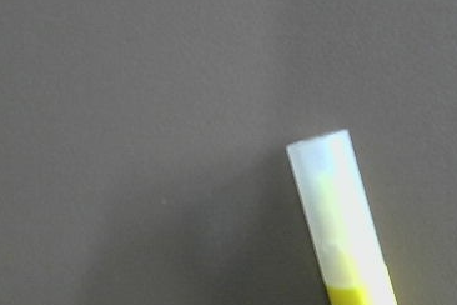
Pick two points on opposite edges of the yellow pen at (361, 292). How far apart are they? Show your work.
Real size ≈ 1.5 cm
Endpoints: (332, 301), (390, 285)
Apparent size = sqrt((390 - 332)^2 + (301 - 285)^2) = 60 px
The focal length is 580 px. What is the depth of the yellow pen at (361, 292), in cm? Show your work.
Depth = focal length * real size / apparent size = 580 * 1.5 / 60 = 14.5 cm
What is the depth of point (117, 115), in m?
0.15
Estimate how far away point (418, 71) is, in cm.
14.6
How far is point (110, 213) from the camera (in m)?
0.15
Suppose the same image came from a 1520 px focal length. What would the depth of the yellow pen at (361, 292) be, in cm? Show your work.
Depth = focal length * real size / apparent size = 1520 * 1.5 / 60 = 38.0 cm
